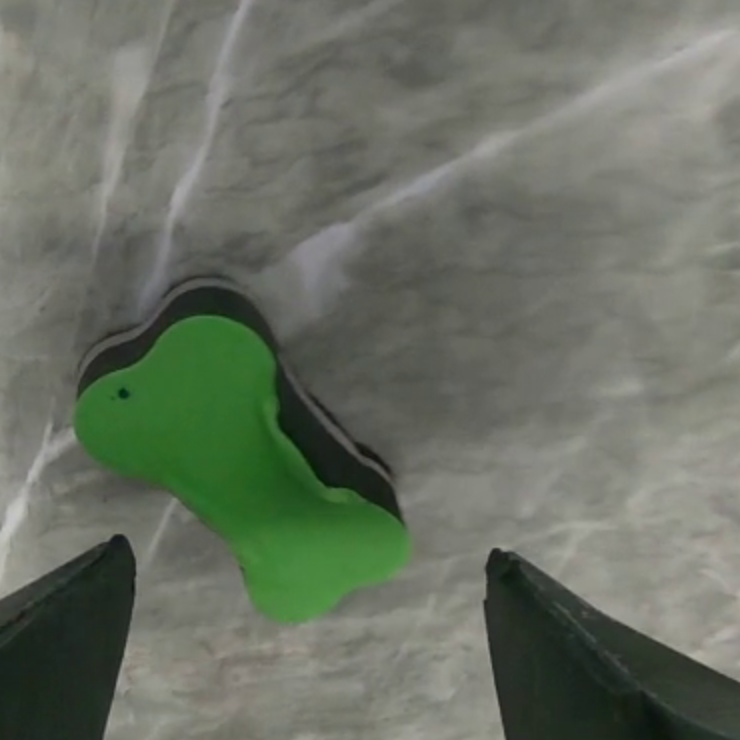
<question>Please report the left/right offset of the green eraser located at (191,407) from the gripper. Measure in m.</question>
<answer>0.020 to the left</answer>
<question>By how much should the gripper move forward to bring its tips level with the green eraser located at (191,407), in m? Leave out the unit.</question>
<answer>0.014</answer>
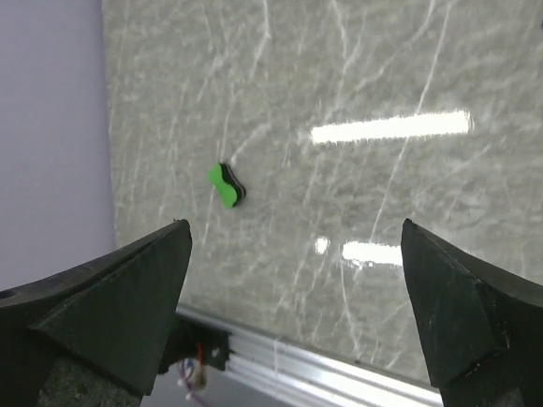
<question>Please report the left/right offset of the green eraser located at (231,191) from the gripper. Measure in m.</question>
<answer>0.111 to the left</answer>
<question>By how much should the gripper move forward to bring its tips level with the green eraser located at (231,191), in m? Leave out the unit.</question>
<answer>0.266</answer>
